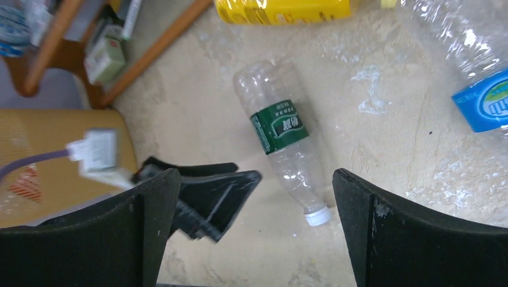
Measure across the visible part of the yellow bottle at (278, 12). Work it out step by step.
Physical span ≈ 17.0 cm
Edge pixels: (218, 12), (355, 12)
Apparent span = 355 - 218 = 137 px
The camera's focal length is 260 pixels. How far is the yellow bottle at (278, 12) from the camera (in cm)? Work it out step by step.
Depth = focal length * physical span / apparent span = 260 * 17.0 / 137 = 32.3 cm
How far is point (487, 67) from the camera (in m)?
0.244
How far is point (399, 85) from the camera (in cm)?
29.0
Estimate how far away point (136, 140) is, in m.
0.625
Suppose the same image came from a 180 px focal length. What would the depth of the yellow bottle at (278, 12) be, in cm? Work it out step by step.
Depth = focal length * physical span / apparent span = 180 * 17.0 / 137 = 22.3 cm
